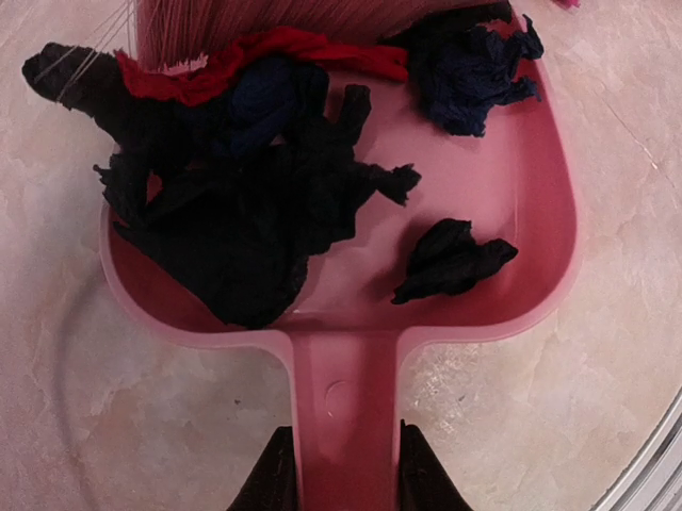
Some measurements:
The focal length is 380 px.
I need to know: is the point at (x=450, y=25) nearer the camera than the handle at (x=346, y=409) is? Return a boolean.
false
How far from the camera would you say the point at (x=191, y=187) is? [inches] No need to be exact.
The depth is 4 inches.
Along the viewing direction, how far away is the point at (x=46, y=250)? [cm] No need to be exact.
Looks like 12 centimeters.
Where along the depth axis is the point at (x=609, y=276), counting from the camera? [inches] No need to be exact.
Roughly 5 inches from the viewpoint.
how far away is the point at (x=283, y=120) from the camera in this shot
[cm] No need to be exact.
I'd estimate 10 centimeters.
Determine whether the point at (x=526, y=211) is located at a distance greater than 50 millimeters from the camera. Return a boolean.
true
